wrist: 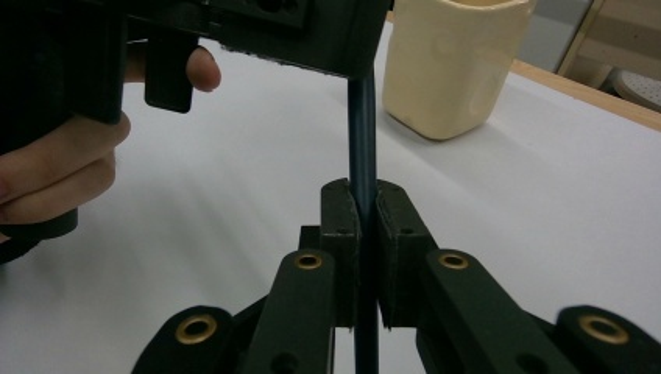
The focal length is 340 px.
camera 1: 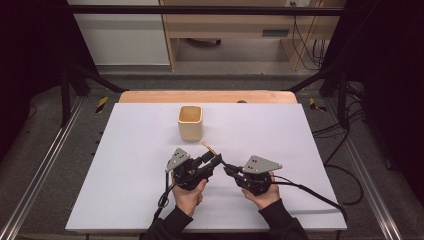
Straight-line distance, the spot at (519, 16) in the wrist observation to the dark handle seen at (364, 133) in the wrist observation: 224 mm.
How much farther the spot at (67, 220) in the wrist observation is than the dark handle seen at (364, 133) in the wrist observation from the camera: 78 mm.
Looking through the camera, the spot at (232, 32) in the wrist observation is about 82 mm away.
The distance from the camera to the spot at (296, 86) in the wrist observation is 364 mm.
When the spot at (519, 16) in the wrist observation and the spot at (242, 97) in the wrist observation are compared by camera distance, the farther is the spot at (242, 97) in the wrist observation.
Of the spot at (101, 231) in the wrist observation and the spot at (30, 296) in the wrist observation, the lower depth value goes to the spot at (30, 296) in the wrist observation.
